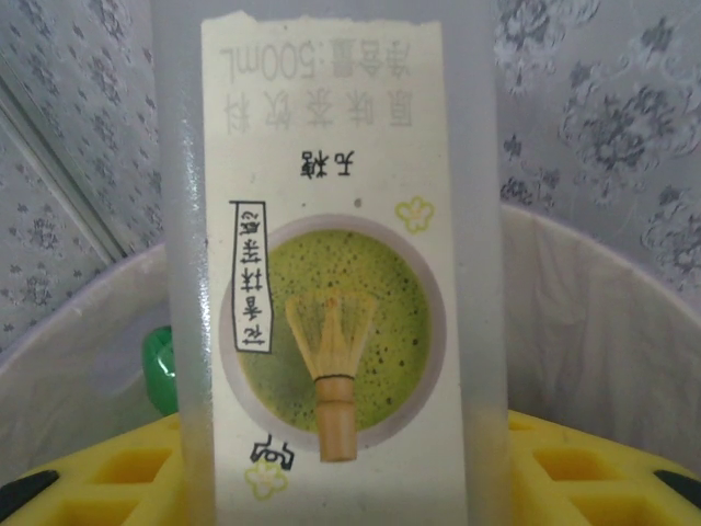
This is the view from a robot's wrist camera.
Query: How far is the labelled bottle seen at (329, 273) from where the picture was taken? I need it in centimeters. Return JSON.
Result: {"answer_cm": 5.9}
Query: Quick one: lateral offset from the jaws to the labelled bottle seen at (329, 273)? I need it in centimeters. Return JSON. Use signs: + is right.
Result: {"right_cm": -0.4}
